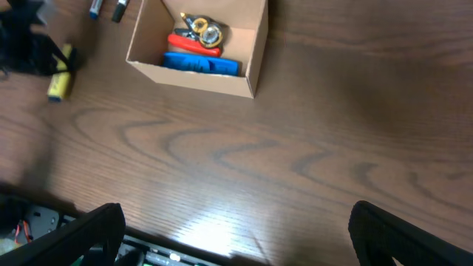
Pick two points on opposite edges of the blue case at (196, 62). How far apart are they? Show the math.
Physical size ≈ 14.4 cm
Edges: (163, 59), (239, 68)
Size in the image = √((239 - 163)² + (68 - 59)²) = 77 px
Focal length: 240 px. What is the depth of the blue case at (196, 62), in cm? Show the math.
Depth = focal length × physical size / size in the image = 240 × 14.4 / 77 = 44.9 cm
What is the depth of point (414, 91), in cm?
38.1
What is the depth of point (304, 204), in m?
0.381
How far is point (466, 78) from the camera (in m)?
0.372
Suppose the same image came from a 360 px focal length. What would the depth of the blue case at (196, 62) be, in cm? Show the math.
Depth = focal length × physical size / size in the image = 360 × 14.4 / 77 = 67.3 cm
